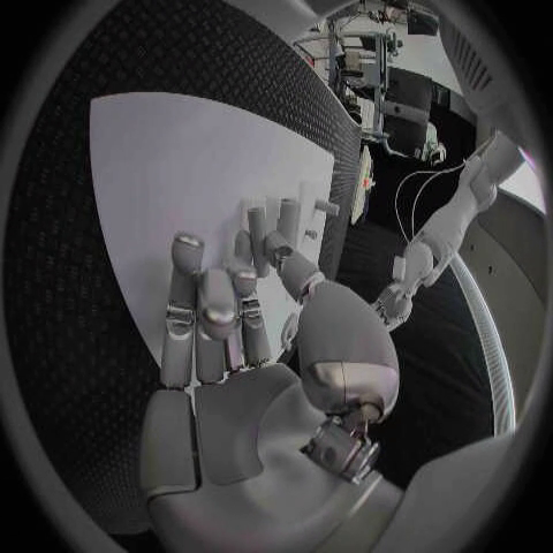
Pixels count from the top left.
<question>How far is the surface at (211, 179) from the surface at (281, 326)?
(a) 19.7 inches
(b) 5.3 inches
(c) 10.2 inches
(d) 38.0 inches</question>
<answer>c</answer>
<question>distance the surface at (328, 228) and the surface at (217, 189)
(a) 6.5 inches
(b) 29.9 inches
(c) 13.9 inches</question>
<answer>c</answer>
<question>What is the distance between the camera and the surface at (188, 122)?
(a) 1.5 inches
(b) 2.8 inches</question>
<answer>b</answer>
